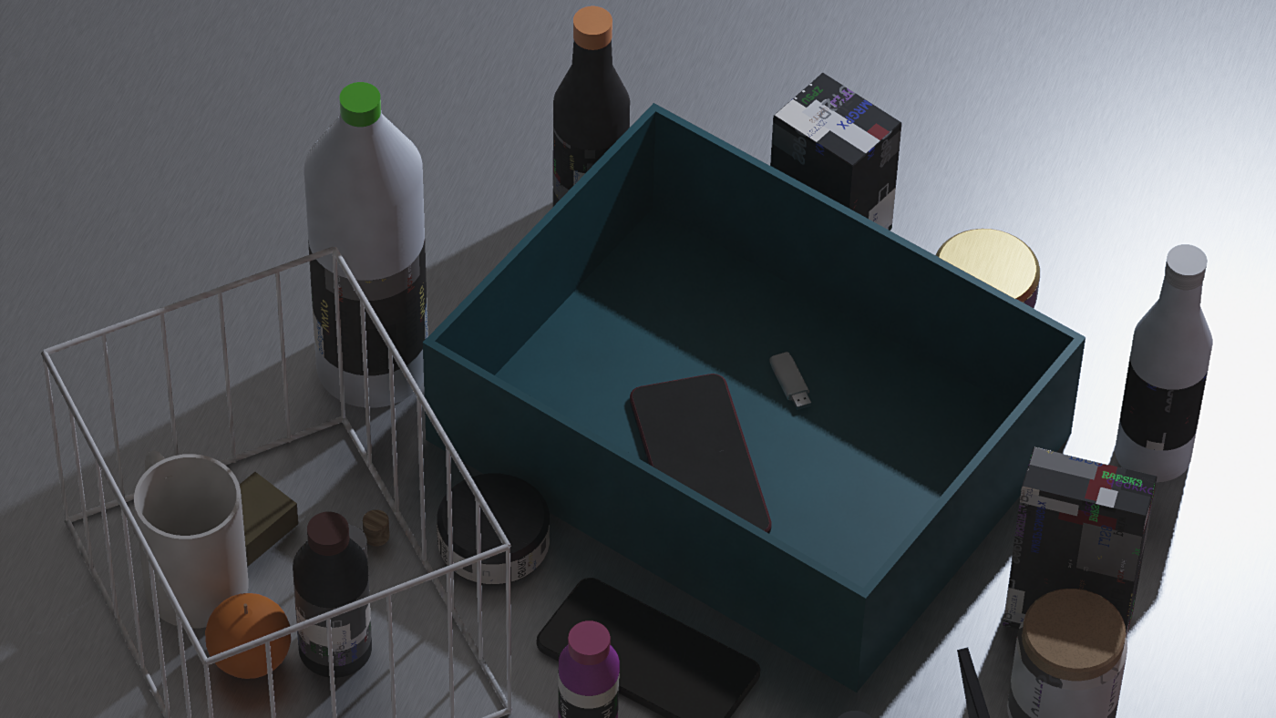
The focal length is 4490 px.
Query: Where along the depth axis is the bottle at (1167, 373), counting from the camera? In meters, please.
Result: 3.35
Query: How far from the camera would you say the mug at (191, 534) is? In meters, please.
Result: 3.38
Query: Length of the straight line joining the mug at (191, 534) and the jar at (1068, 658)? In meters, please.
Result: 0.67
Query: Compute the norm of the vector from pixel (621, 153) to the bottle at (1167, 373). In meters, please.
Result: 0.47
